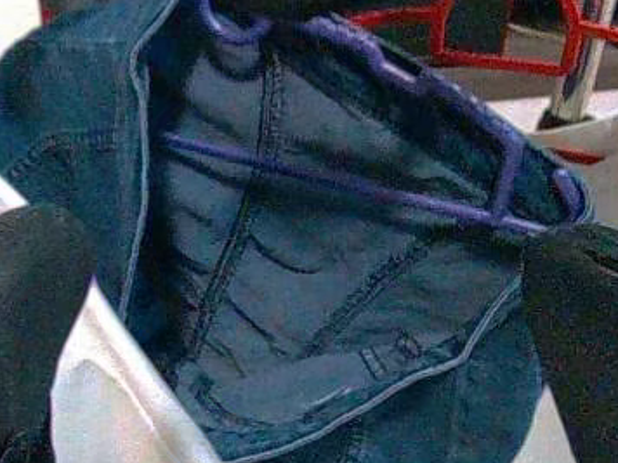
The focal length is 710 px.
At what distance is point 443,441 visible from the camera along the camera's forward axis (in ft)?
1.060

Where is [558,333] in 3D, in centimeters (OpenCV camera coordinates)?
(3.3, 1.4, 9.8)

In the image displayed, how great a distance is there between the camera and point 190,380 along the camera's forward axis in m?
0.356

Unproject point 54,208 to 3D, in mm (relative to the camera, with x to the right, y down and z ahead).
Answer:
(-34, -3, 92)

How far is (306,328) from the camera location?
1.162 feet

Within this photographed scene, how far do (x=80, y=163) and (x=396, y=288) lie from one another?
15.9cm

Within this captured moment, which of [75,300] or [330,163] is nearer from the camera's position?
[75,300]

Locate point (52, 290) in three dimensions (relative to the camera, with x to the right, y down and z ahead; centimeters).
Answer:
(-3.1, 0.7, 8.4)

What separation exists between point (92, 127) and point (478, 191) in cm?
17.3

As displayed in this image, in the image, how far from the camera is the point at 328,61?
1.002 ft

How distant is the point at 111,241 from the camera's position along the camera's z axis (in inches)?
12.25

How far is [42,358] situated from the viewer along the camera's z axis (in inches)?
3.16

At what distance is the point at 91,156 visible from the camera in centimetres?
31.3

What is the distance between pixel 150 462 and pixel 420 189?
0.533 ft

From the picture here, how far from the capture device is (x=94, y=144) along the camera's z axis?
1.018 feet

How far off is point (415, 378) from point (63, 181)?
0.186 m

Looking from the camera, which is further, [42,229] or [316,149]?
[316,149]

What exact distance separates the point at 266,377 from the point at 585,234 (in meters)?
0.262

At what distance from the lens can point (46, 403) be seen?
82 millimetres

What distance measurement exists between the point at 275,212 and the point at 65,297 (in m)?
0.257

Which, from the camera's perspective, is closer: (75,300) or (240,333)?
(75,300)
